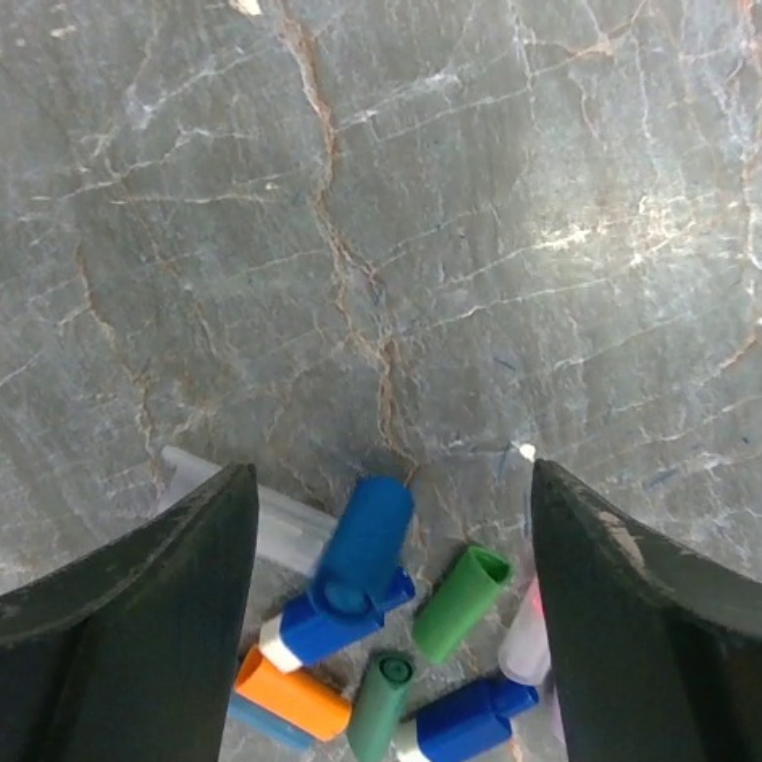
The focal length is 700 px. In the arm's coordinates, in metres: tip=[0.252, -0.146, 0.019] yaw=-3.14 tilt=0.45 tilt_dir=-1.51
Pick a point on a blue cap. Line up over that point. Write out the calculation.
Blue cap: at (354, 572)
Going straight down, the gripper lands at: (394, 450)
Gap right in the picture ≈ -0.008 m
Gap up in the picture ≈ -0.016 m
Picture right, in the arm's axes = (cos(yaw), sin(yaw)) = (cos(-3.14), sin(-3.14)) = (-1.000, -0.002)
Picture up, in the arm's axes = (-sin(yaw), cos(yaw)) = (0.002, -1.000)
Move = gap right × picture right + gap up × picture up = -0.008 × (-1.000, -0.002) + (-0.016) × (0.002, -1.000) = (0.008, 0.016) m
New position = tip + move = (0.252, -0.146) + (0.008, 0.016) = (0.260, -0.130) m
Length of the move = √(0.008² + 0.016²) = 0.018 m
Already lined up (within 0.02 m)? 0.018 < 0.02, so yes
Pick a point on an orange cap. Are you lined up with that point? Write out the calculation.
Orange cap: at (293, 695)
Going straight down, the gripper lands at: (394, 450)
Gap right in the picture ≈ -0.026 m
Gap up in the picture ≈ -0.065 m
Picture right, in the arm's axes = (cos(yaw), sin(yaw)) = (cos(-3.14), sin(-3.14)) = (-1.000, -0.002)
Picture up, in the arm's axes = (-sin(yaw), cos(yaw)) = (0.002, -1.000)
Move = gap right × picture right + gap up × picture up = -0.026 × (-1.000, -0.002) + (-0.065) × (0.002, -1.000) = (0.026, 0.065) m
New position = tip + move = (0.252, -0.146) + (0.026, 0.065) = (0.278, -0.081) m
Length of the move = √(0.026² + 0.065²) = 0.070 m
Lined up (within 0.02 m)? 0.070 ≥ 0.02, so no
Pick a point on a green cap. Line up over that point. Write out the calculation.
Green cap: at (464, 598)
Going straight down, the gripper lands at: (394, 450)
Gap right in the picture ≈ 0.017 m
Gap up in the picture ≈ -0.036 m
Picture right, in the arm's axes = (cos(yaw), sin(yaw)) = (cos(-3.14), sin(-3.14)) = (-1.000, -0.002)
Picture up, in the arm's axes = (-sin(yaw), cos(yaw)) = (0.002, -1.000)
Move = gap right × picture right + gap up × picture up = 0.017 × (-1.000, -0.002) + (-0.036) × (0.002, -1.000) = (-0.017, 0.036) m
New position = tip + move = (0.252, -0.146) + (-0.017, 0.036) = (0.235, -0.110) m
Length of the move = √((-0.017)² + 0.036²) = 0.040 m
Already lined up (within 0.02 m)? 0.040 ≥ 0.02, so no
